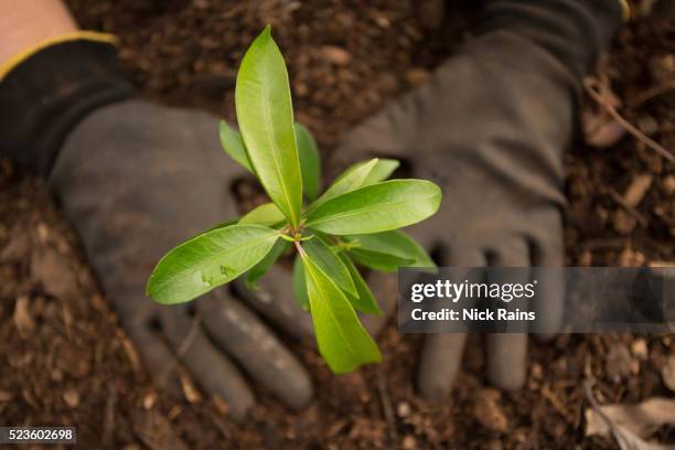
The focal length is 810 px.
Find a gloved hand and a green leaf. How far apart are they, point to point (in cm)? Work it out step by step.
Gloved hand: at (158, 211), depth ~ 51.8 cm
Green leaf: at (270, 125), depth ~ 34.7 cm
Difference across the image ~ 9.2 cm
Depth difference = 51.8 - 34.7 = 17.1 cm
Total distance = sqrt(difference across the image**2 + depth difference**2) = sqrt(9.2**2 + 17.1**2) = 19.4 cm
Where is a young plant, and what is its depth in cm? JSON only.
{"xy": [302, 217], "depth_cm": 36.6}
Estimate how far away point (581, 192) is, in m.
0.534
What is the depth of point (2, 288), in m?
0.539
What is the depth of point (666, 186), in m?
0.522
